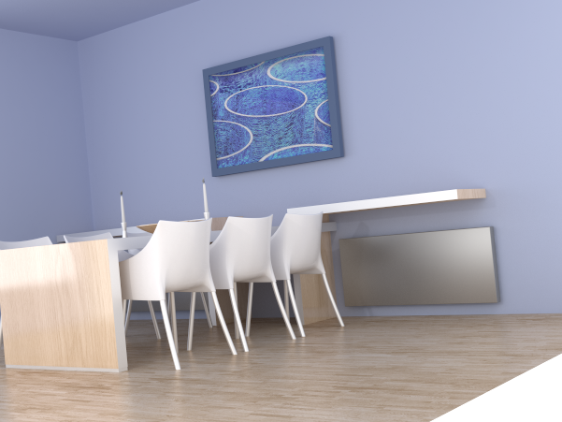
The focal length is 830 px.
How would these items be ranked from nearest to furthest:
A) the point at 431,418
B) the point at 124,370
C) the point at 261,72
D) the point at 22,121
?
1. the point at 431,418
2. the point at 124,370
3. the point at 261,72
4. the point at 22,121

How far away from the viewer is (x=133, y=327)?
6803mm

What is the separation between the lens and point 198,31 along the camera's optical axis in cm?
704

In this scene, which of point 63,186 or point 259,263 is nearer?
point 259,263

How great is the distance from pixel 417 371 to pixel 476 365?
26 cm

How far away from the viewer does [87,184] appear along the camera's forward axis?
7866 mm

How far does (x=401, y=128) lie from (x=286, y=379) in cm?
273

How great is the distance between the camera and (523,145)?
5.49 meters

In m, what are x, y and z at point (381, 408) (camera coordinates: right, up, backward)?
(0.36, -0.71, -3.00)

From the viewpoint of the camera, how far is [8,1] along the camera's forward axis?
6483mm

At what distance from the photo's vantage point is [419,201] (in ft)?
17.7

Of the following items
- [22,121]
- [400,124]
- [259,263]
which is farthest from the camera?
[22,121]

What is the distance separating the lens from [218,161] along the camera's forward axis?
22.5 ft

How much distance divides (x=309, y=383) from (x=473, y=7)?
3150mm

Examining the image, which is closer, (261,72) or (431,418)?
(431,418)

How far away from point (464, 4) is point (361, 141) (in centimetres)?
119

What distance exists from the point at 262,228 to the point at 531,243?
1782mm

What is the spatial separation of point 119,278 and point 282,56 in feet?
8.87

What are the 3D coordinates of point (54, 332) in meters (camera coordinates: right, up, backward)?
(-1.30, -0.70, -4.68)

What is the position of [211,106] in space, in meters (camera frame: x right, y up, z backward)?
(-0.58, 0.87, -6.89)

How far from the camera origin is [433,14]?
19.1 ft

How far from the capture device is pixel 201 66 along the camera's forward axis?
23.1 ft

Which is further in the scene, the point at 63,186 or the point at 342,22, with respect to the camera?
the point at 63,186
